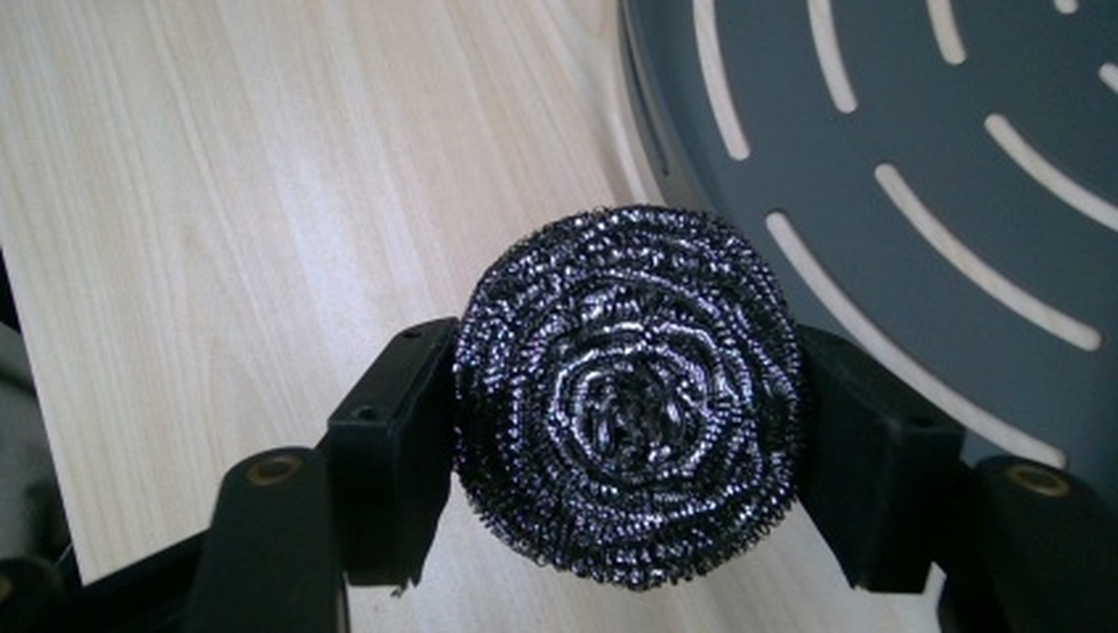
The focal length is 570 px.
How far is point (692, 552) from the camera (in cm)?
6.9
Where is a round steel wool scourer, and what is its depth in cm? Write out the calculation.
Location: (631, 362)
Edges: (624, 209), (634, 589)
Apparent span = √((634 - 624)² + (589 - 209)²) = 380 px
Physical span ≈ 4.7 cm
Distance = focal length × physical span / apparent span = 570 × 4.7 / 380 = 7.0 cm
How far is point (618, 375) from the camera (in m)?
0.068
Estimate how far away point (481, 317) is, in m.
0.074
